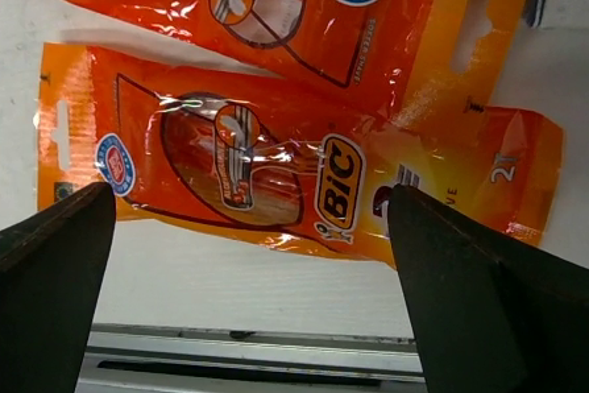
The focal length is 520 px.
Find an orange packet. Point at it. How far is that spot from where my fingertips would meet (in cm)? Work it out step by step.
Where the fingertips would meet: at (241, 187), depth ≈ 14.9 cm
Orange packet: at (235, 156), depth ≈ 18.3 cm
Forward = object depth - fingertip depth = 18.3 - 14.9 = 3.4 cm
Right of the fingertips ≈ -0.3 cm
Down from the fingertips ≈ -0.7 cm
Total distance = sqrt(forward^2 + right^2 + down^2) = sqrt(3.4^2 + (-0.3)^2 + (-0.7)^2) = 3.5 cm
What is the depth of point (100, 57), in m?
0.195
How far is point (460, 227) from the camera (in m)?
0.102
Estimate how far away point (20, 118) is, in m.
0.236
